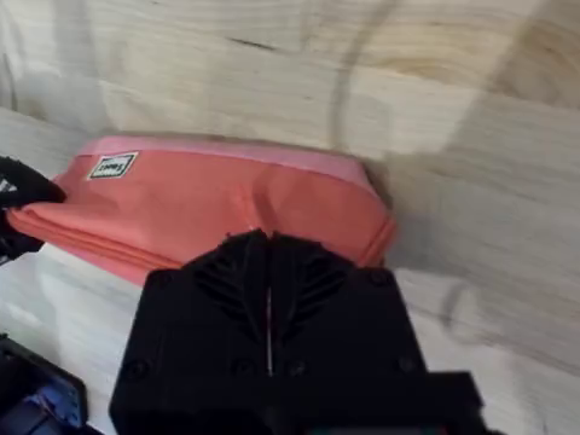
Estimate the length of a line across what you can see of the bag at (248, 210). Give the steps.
True size ≈ 22.1 cm
Edge pixels: (9, 210), (390, 210)
Size in the image = 390 - 9 = 381 px
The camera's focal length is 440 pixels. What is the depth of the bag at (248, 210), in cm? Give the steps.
Distance = focal length * true size / size in the image = 440 * 22.1 / 381 = 25.5 cm
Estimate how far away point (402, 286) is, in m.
0.270
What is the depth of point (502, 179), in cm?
22.3
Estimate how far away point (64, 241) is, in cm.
24.7
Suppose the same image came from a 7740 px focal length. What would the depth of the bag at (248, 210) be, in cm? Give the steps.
Distance = focal length * true size / size in the image = 7740 * 22.1 / 381 = 449.0 cm
